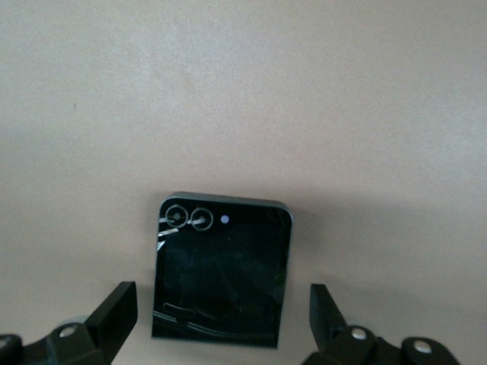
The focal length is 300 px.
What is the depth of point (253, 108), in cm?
16.2
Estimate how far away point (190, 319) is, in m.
0.159
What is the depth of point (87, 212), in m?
0.170
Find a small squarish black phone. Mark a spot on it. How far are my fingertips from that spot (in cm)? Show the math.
Where the fingertips would meet: pixel (226, 290), depth ≈ 16.4 cm
Small squarish black phone: pixel (224, 245), depth ≈ 15.4 cm
Forward = object depth − fingertip depth = 15.4 − 16.4 = -1.0 cm
Right of the fingertips ≈ 0.0 cm
Down from the fingertips ≈ -2.7 cm
Straight-line distance = √(forward² + right² + down²) = √((-1.0)² + 0.0² + (-2.7)²) = 2.9 cm
